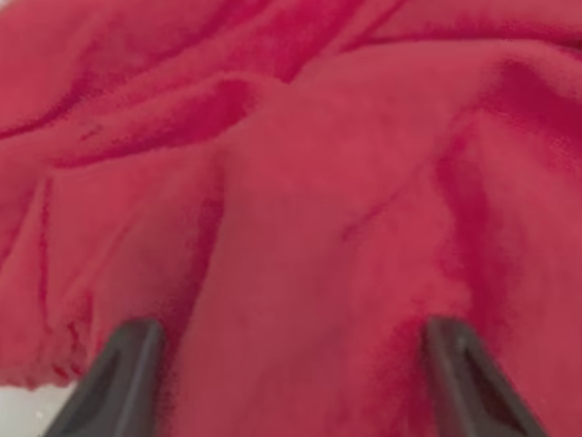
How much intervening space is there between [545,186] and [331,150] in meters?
0.03

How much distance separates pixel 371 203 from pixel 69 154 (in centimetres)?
5.5

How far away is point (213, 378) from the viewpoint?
0.321 ft

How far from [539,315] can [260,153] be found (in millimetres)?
47

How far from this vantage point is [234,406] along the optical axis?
0.10m

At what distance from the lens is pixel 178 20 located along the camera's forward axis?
126mm

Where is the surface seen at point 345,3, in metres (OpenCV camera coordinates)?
(0.010, -0.037, 0.126)

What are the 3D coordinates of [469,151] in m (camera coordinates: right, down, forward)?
(0.027, -0.010, 0.105)

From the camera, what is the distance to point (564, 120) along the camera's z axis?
105 mm

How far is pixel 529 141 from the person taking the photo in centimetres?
10.6

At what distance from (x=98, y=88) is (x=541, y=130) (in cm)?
7.6

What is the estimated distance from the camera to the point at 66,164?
125 mm

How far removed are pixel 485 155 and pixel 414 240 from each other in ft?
0.05

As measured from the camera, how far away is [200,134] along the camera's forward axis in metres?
0.12

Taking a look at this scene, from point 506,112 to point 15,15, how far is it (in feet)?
0.28

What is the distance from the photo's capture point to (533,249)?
0.326 ft

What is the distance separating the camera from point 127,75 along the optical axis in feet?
0.42

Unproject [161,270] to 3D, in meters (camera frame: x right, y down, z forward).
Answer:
(-0.020, 0.008, 0.108)
